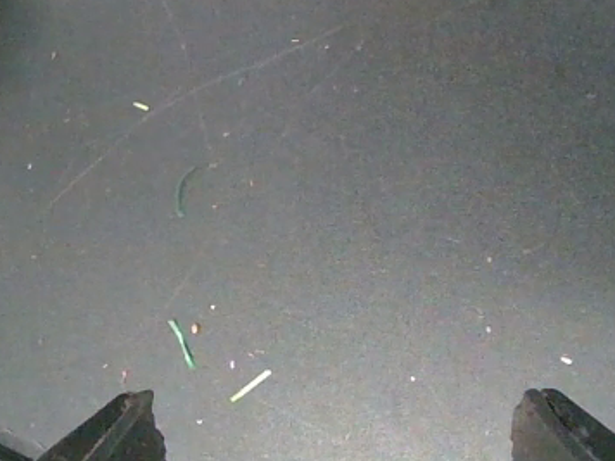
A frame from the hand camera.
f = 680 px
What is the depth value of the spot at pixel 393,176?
I'd estimate 246 mm.

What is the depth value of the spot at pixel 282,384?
I'd estimate 265 mm.

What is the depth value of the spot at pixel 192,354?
I'd estimate 291 mm.

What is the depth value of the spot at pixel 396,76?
I'd estimate 249 mm.

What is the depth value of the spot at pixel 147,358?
I'd estimate 306 mm.

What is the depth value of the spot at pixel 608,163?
I'd estimate 205 mm.

